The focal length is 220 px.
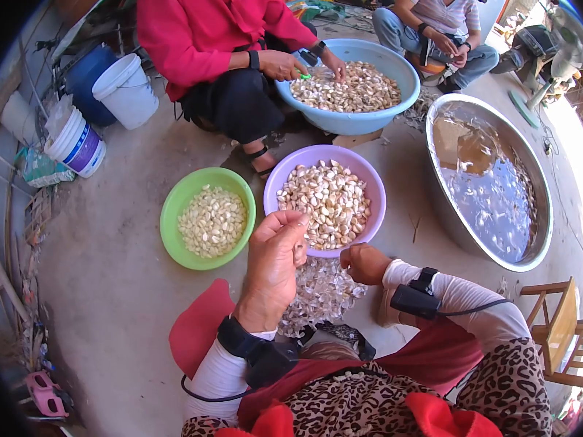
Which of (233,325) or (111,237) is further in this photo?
(111,237)

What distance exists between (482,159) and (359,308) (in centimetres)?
73.9

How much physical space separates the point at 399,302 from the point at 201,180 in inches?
28.25

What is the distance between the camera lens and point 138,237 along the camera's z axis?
0.749m

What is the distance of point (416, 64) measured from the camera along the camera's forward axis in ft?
2.678

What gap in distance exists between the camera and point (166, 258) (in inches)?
28.23

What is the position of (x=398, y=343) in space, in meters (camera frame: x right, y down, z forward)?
(0.352, 0.417, 0.595)

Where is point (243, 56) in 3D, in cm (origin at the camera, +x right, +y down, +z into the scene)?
(-11.7, -37.8, 41.2)

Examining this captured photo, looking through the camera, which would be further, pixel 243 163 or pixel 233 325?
pixel 243 163

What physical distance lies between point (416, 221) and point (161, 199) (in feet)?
3.203

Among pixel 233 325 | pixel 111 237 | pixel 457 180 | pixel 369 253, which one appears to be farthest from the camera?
pixel 111 237

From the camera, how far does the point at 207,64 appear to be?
37.8 centimetres

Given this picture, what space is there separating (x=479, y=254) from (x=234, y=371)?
0.928 meters

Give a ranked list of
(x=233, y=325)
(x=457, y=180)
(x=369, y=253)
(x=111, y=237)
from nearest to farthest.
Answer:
(x=233, y=325) → (x=369, y=253) → (x=457, y=180) → (x=111, y=237)

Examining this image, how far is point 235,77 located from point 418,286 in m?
0.522

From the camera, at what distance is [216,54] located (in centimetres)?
37.5

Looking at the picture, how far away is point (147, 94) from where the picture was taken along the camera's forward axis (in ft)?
2.845

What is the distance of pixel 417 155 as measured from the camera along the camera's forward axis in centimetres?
77.5

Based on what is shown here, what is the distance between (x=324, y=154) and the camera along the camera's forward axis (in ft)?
2.371

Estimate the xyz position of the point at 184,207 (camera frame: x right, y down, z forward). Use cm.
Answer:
(-38.7, -3.9, 74.2)

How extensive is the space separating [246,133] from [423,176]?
65.8 cm

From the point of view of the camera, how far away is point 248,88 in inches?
16.55

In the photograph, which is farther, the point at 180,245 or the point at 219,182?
the point at 219,182
